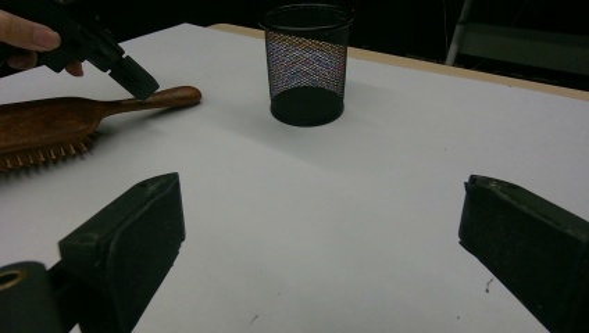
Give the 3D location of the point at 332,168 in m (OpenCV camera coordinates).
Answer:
(0.034, 0.002, 0.263)

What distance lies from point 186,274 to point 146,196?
137 mm

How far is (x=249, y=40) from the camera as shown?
534mm

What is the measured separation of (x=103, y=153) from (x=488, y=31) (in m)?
1.560

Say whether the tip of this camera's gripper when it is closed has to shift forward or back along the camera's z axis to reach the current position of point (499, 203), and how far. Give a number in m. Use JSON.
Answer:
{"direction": "back", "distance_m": 0.039}

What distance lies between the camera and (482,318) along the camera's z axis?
16.3cm

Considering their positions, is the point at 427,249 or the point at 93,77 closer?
the point at 427,249

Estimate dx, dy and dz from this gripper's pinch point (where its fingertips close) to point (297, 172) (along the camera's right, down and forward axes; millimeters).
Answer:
(-5, -1, 148)

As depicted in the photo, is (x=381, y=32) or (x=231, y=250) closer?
(x=231, y=250)

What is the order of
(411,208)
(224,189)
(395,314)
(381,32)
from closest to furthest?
(395,314), (411,208), (224,189), (381,32)

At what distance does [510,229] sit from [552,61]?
152.2 cm

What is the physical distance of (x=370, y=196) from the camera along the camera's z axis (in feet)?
0.774

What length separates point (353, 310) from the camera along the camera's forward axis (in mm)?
169

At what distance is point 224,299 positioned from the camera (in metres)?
0.176

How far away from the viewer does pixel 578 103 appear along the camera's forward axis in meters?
0.330

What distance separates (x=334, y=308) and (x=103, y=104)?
287 millimetres

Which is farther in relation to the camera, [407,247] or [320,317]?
[407,247]

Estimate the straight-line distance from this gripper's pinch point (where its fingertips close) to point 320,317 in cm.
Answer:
9.5

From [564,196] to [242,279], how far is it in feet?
0.807

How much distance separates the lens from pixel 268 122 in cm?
32.3

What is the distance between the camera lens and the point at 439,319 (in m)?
0.163

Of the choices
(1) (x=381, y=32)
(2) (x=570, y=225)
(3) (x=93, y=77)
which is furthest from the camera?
(1) (x=381, y=32)

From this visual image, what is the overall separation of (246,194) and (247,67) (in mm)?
264

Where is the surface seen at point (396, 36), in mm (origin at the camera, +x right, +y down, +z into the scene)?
(630, -794, 1845)

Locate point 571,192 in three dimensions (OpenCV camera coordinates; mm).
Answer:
(214, 20, 231)

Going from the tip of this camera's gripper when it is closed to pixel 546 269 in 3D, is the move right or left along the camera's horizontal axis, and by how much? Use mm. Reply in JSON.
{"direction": "right", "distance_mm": 45}

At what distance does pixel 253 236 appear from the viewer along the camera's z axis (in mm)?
210
